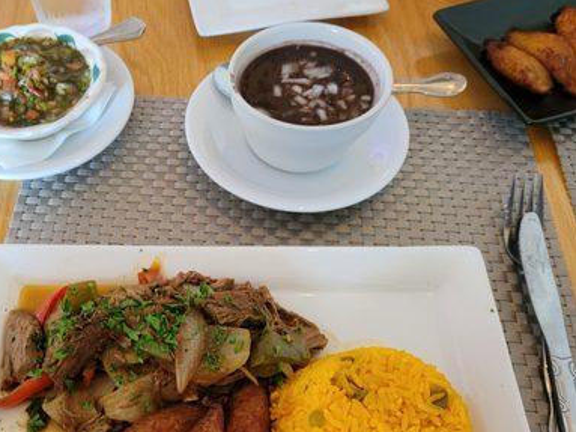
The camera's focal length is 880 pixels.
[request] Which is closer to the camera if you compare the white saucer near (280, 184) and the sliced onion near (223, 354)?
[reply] sliced onion
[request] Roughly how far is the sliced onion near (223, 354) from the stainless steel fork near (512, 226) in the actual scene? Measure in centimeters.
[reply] 21.9
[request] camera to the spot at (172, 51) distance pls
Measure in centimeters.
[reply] 66.9
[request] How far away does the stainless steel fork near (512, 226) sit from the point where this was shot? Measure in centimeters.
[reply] 55.6
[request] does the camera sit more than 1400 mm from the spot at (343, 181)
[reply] no
